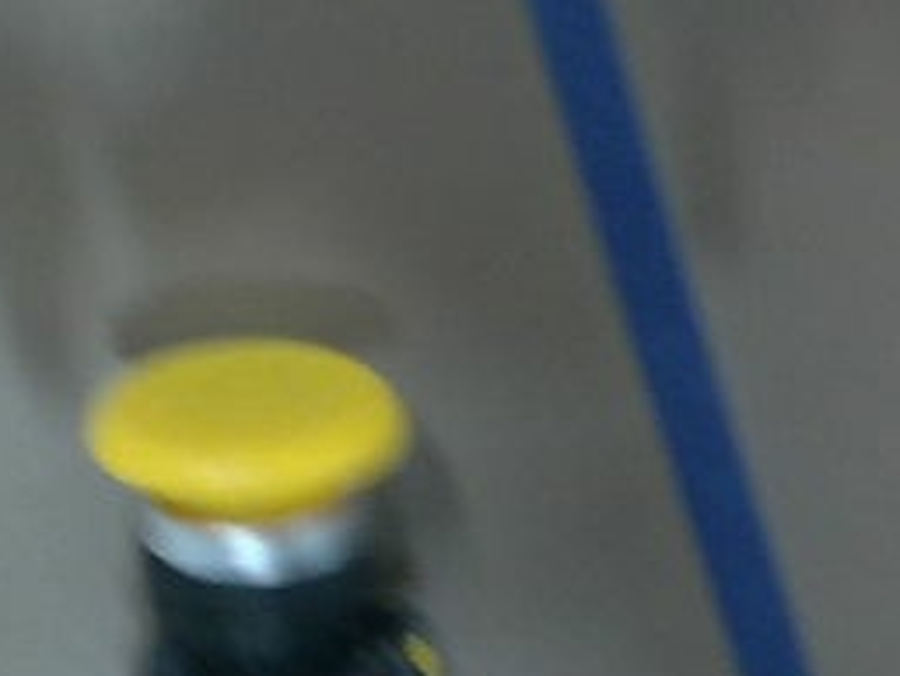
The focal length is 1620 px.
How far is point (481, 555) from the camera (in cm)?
22.8
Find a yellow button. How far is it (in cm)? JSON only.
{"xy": [236, 432], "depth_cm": 19.7}
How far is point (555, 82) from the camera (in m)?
0.21
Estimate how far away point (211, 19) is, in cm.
21.3
